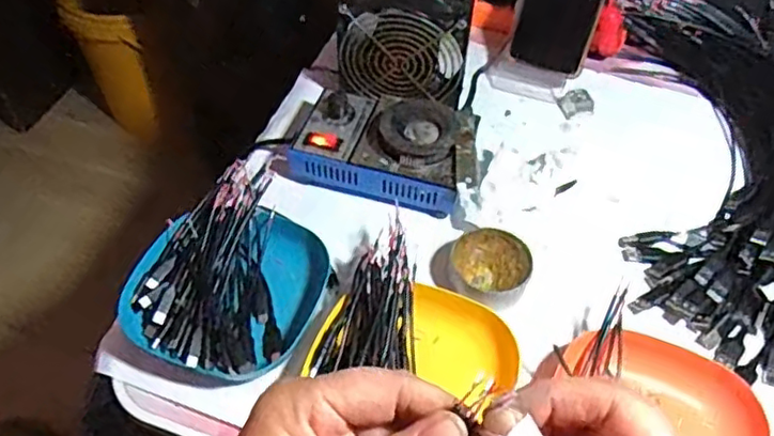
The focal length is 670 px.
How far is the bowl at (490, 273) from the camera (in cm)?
53.1
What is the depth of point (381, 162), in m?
0.56
